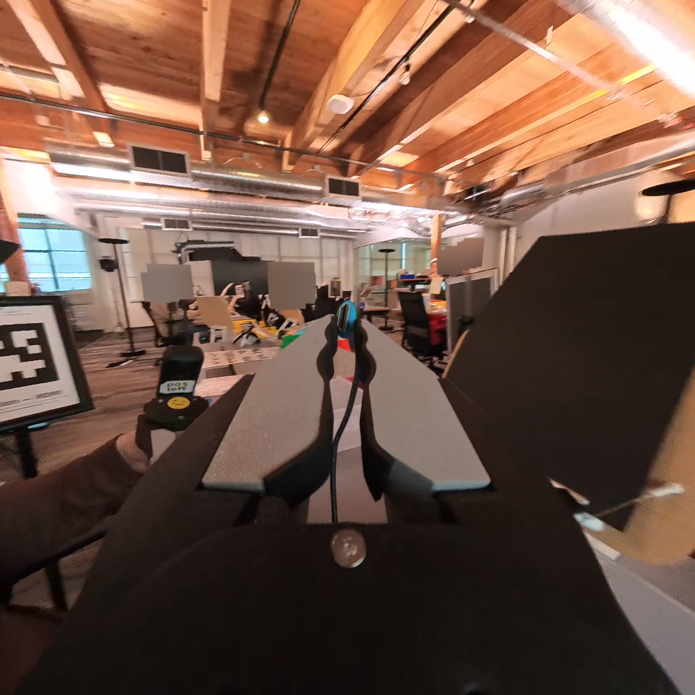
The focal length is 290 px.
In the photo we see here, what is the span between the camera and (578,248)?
20.52 inches

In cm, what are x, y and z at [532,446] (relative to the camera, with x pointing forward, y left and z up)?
(38.9, -24.7, -13.2)

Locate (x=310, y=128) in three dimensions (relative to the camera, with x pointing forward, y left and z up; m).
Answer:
(3.851, 0.495, 2.890)

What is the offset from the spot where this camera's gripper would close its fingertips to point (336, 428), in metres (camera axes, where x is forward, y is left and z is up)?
(0.447, 0.023, -0.180)

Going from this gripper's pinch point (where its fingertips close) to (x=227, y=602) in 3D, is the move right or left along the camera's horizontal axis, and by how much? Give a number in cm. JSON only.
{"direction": "left", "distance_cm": 1.7}

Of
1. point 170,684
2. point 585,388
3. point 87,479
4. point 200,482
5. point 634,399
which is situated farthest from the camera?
point 87,479

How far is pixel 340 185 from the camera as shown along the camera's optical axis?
494.4 cm

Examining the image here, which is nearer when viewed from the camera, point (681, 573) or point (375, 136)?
point (681, 573)

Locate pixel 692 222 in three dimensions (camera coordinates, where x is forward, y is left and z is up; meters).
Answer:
(0.424, -0.501, 0.181)

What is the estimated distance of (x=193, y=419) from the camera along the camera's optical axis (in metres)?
0.378

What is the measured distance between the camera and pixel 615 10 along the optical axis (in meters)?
1.741

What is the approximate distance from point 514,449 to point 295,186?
5452 mm

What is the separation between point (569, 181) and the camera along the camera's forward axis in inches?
182.61

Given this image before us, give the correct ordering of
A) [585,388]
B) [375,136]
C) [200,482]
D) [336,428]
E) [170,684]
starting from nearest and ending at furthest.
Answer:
[170,684] < [200,482] < [585,388] < [336,428] < [375,136]

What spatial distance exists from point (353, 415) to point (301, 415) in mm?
543

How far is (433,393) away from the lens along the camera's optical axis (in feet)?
0.291

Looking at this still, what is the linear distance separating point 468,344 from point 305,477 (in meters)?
0.531

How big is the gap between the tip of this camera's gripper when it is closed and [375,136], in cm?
563.4

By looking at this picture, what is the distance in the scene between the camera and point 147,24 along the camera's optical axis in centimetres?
263.6

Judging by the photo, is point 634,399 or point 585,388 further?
point 585,388

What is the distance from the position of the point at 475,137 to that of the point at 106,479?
5.728 meters

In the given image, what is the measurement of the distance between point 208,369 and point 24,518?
93.4cm

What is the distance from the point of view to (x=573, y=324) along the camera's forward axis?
433 mm

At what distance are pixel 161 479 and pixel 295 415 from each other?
33 millimetres

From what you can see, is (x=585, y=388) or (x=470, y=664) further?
(x=585, y=388)

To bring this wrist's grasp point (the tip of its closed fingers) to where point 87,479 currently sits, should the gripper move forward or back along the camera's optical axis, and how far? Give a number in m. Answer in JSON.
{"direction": "forward", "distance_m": 0.248}

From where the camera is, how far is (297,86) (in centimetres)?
350.4
